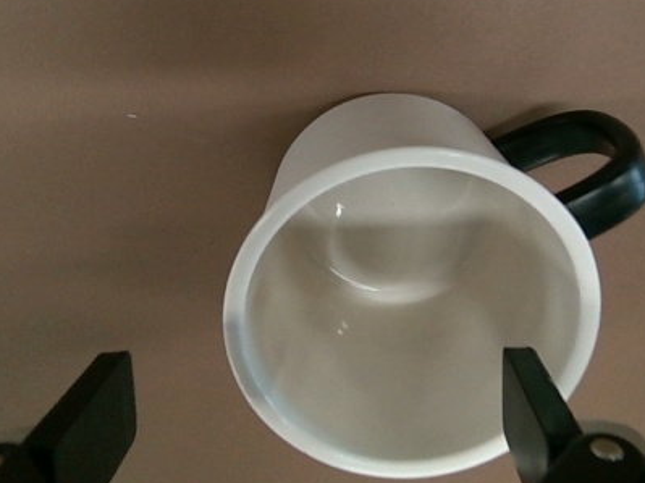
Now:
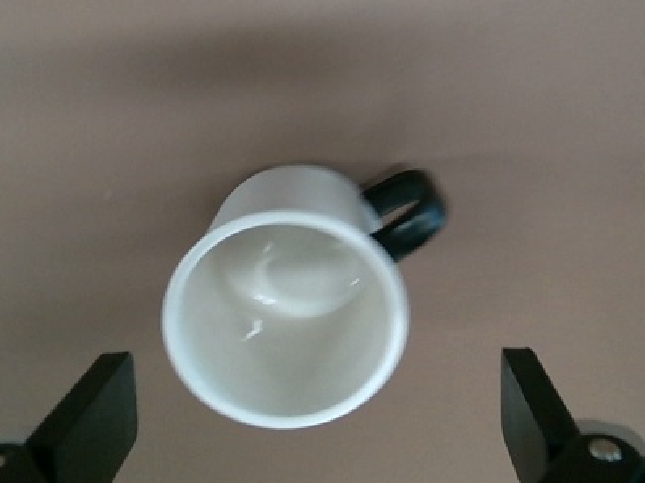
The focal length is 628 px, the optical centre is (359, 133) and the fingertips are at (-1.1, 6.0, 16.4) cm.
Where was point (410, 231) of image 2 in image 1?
[605, 199]
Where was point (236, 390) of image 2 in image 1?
[320, 417]
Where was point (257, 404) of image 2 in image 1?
[348, 441]
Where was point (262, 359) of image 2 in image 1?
[352, 375]
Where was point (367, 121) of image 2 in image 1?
[505, 43]
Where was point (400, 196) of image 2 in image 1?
[557, 147]
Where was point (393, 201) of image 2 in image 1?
[544, 154]
